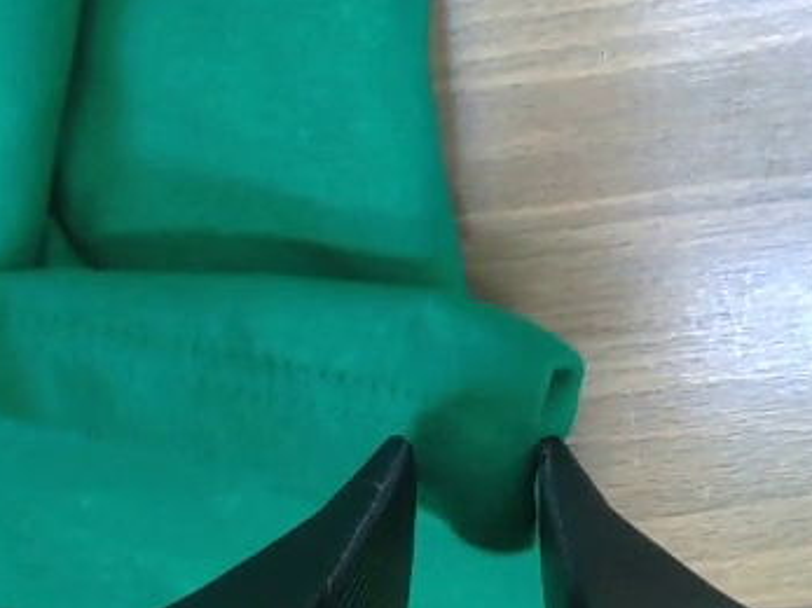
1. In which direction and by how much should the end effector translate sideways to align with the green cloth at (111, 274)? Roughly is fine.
7 centimetres to the left.
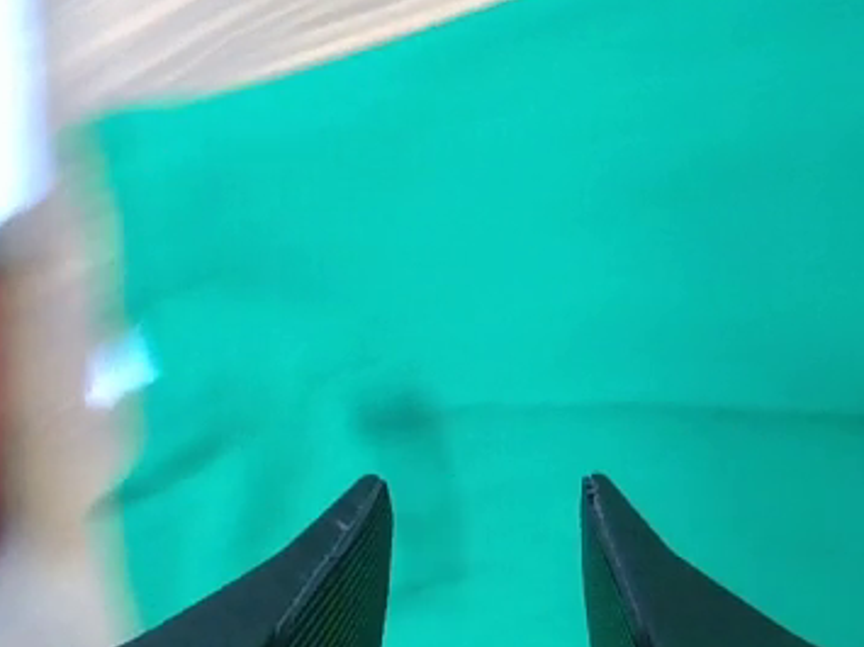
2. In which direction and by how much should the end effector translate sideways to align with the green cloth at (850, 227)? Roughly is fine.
8 centimetres to the right.
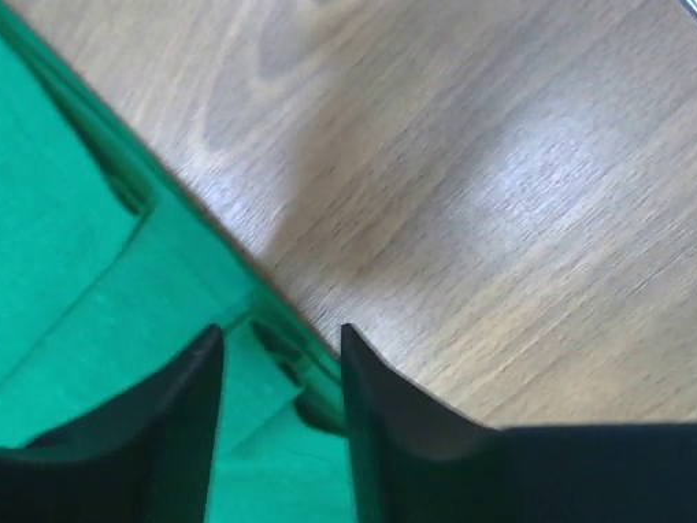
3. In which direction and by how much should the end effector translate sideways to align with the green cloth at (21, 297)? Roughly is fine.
9 centimetres to the left.
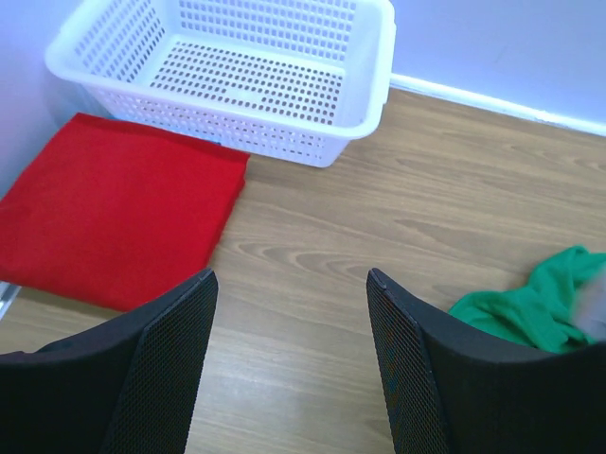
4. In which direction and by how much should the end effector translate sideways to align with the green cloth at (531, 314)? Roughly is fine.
23 centimetres to the right.
